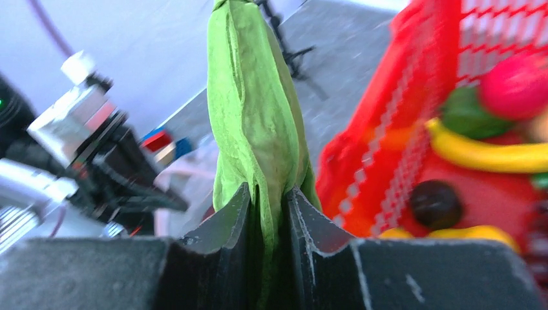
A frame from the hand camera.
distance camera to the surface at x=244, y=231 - 8.8 cm
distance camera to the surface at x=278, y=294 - 10.5 cm
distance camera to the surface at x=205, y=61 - 82.8 cm
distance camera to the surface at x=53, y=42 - 61.3 cm
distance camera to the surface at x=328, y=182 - 21.5 cm
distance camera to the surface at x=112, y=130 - 27.7 cm
